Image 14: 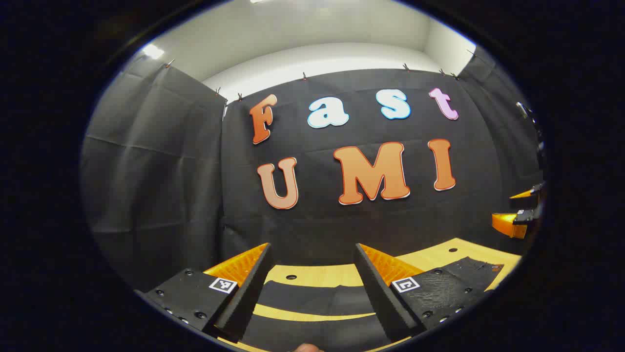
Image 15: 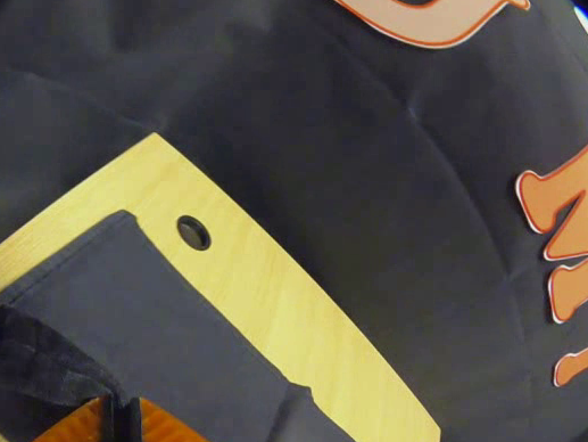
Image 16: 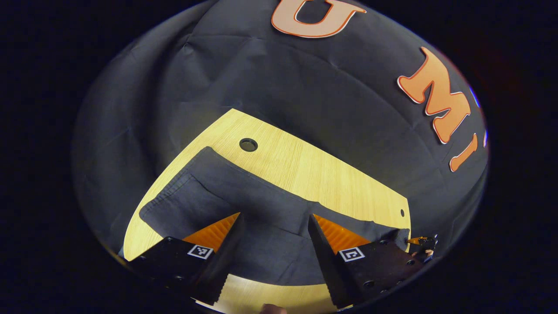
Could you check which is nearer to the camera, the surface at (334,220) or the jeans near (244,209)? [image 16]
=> The jeans near (244,209)
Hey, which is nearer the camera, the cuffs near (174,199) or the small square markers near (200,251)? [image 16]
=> The small square markers
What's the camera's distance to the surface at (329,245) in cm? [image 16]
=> 8.5 cm
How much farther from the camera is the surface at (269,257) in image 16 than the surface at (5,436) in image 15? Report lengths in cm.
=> 8.1 cm
